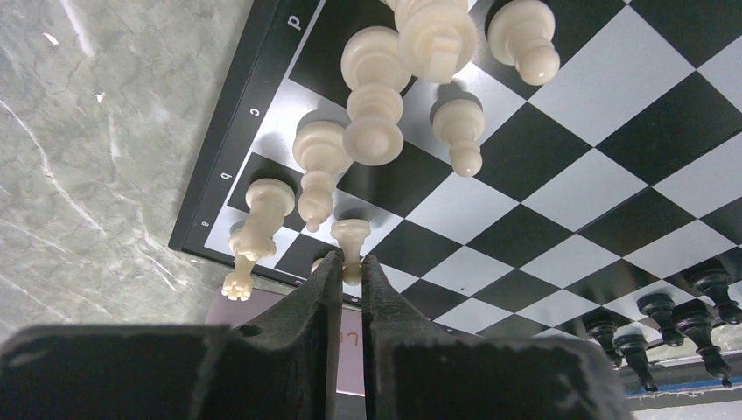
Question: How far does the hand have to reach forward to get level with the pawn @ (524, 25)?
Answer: 1.0cm.

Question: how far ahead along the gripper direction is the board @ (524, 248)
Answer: 1.2cm.

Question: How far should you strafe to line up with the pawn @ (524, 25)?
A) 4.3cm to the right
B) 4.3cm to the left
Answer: A) 4.3cm to the right

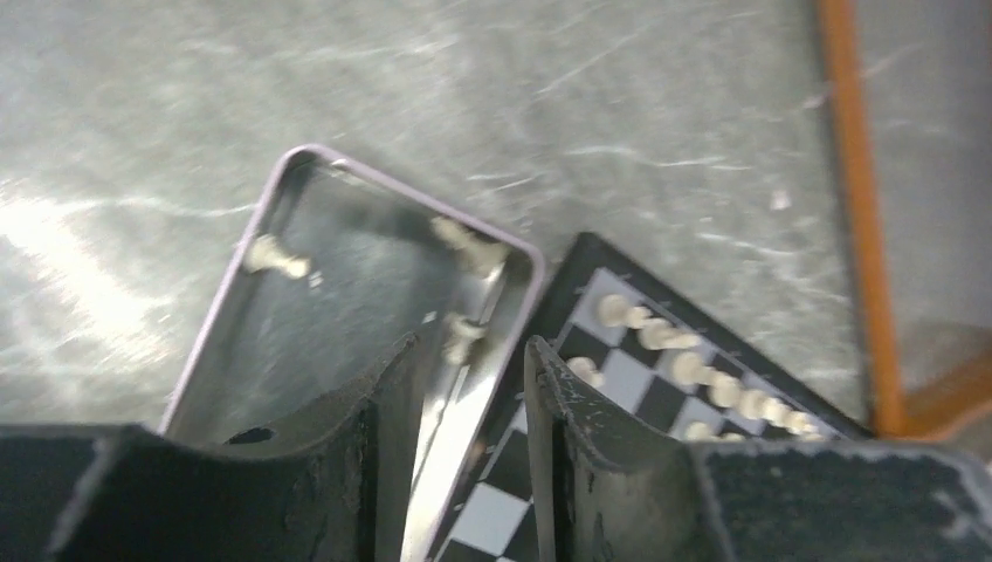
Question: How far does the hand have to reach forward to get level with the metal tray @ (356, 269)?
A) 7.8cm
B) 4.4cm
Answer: A) 7.8cm

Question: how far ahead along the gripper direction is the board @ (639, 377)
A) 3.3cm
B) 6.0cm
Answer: B) 6.0cm

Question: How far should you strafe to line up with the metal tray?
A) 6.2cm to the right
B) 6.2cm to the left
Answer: B) 6.2cm to the left

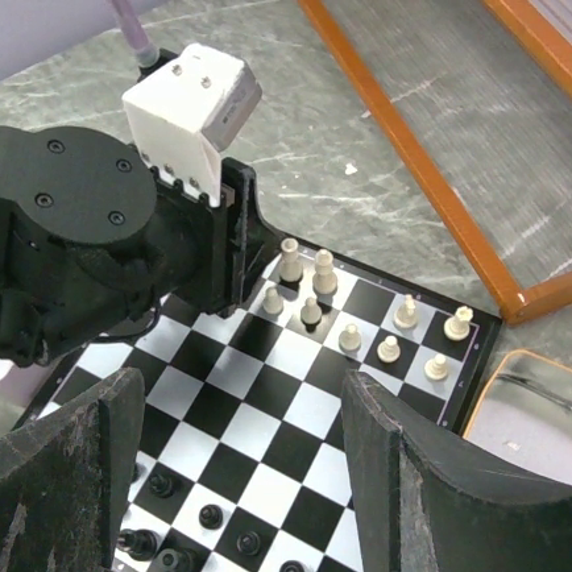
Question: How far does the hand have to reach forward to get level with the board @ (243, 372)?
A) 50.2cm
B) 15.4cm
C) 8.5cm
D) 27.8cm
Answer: B) 15.4cm

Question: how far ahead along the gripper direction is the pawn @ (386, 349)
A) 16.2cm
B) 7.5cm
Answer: A) 16.2cm

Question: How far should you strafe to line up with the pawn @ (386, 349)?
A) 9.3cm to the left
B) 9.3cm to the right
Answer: B) 9.3cm to the right

